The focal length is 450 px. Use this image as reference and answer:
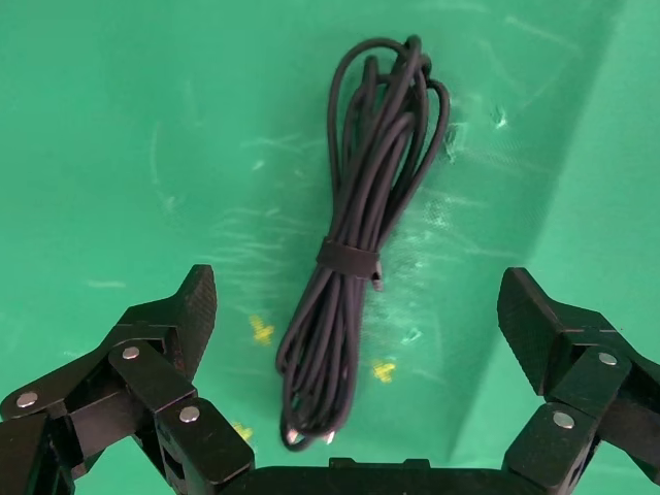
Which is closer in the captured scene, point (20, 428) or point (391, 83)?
point (20, 428)

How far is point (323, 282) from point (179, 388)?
0.303 ft

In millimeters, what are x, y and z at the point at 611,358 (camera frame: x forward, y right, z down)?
(103, 65, 26)

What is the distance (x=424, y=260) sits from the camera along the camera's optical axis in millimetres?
194

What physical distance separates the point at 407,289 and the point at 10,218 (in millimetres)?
187

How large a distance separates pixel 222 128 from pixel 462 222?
0.360ft

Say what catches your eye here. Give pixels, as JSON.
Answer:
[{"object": "data cable", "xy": [364, 221]}]

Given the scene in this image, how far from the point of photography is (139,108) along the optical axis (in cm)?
19.5

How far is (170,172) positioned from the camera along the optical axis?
0.198 meters

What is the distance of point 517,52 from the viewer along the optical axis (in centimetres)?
17.6

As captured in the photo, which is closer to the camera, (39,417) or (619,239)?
(39,417)

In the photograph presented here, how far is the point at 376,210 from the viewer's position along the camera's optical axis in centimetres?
17.1

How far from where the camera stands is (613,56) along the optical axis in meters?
0.173

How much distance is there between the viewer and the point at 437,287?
0.195 metres

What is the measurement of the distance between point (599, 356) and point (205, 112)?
168 mm

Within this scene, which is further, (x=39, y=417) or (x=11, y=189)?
(x=11, y=189)

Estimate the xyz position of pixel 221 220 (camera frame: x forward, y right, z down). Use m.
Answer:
(0.200, -0.048, -0.012)

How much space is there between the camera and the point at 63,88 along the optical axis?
19.7 centimetres
